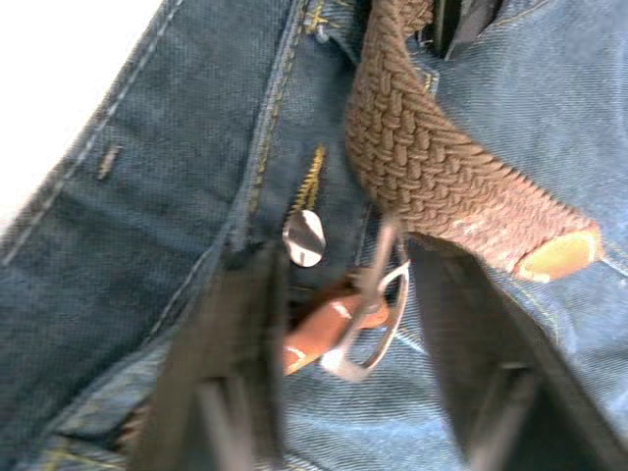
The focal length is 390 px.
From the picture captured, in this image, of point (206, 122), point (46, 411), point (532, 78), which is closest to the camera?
point (46, 411)

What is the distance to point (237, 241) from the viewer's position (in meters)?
0.100

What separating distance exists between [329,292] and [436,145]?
46 millimetres

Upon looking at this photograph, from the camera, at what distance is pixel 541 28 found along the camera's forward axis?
14.8 centimetres

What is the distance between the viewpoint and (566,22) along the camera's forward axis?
15.3cm

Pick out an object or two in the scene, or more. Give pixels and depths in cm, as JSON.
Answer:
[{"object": "buckle", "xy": [379, 315], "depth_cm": 10.8}]

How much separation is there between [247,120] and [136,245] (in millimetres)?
42

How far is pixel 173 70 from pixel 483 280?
0.086 metres

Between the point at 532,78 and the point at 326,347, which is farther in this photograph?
the point at 532,78

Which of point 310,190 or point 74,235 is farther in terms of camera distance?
point 310,190

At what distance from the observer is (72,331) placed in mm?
82

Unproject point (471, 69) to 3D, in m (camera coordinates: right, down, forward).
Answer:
(0.056, -0.057, 0.137)

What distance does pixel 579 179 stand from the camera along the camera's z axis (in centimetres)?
16.6

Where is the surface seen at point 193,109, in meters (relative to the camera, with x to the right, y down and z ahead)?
(-0.030, -0.030, 0.097)

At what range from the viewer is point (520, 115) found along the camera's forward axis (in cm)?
14.9

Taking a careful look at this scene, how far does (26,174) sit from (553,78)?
18.0cm

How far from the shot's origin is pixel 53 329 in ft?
0.265

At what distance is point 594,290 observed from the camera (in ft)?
0.589
